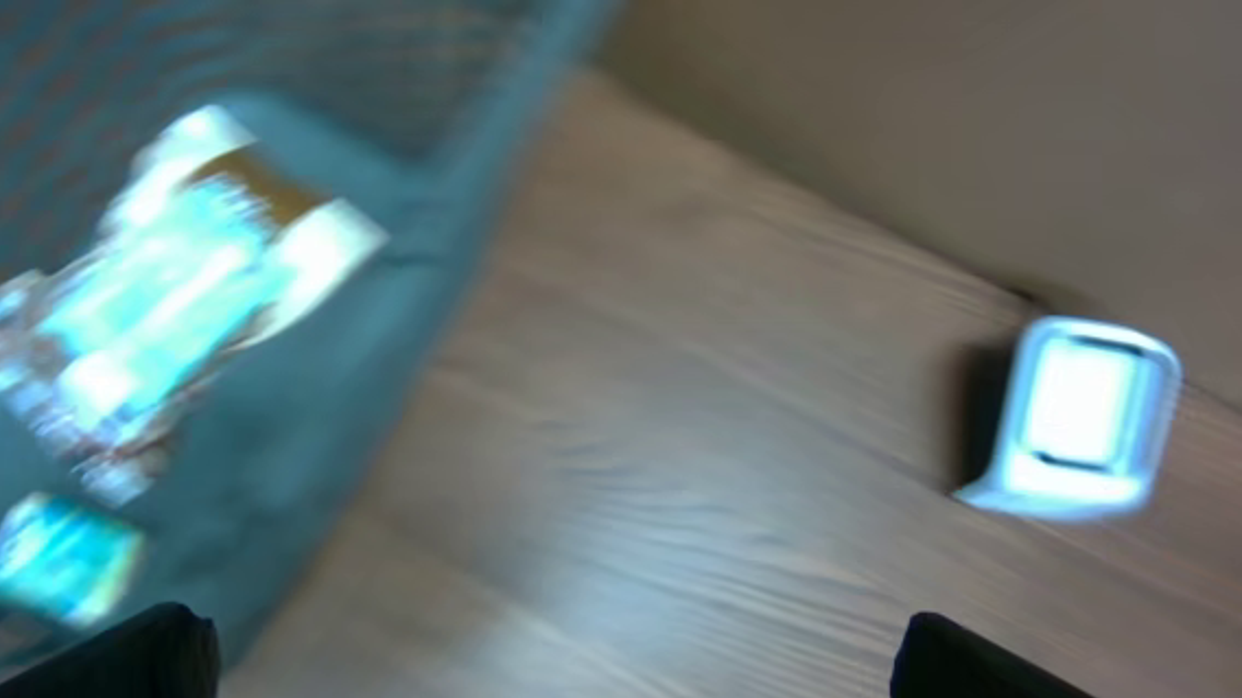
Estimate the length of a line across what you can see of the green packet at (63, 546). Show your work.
Real size ≈ 5.9 cm
Edge pixels: (40, 612), (78, 507)
Apparent size = √((78 − 40)² + (612 − 507)²) = 112 px
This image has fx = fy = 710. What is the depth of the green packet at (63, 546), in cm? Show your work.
Depth = focal length × real size / apparent size = 710 × 5.9 / 112 = 37.4 cm
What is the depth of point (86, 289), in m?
0.39
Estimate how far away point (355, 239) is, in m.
0.48
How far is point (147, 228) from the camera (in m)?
0.42
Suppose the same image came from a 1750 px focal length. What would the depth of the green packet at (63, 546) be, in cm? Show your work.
Depth = focal length × real size / apparent size = 1750 × 5.9 / 112 = 92.2 cm
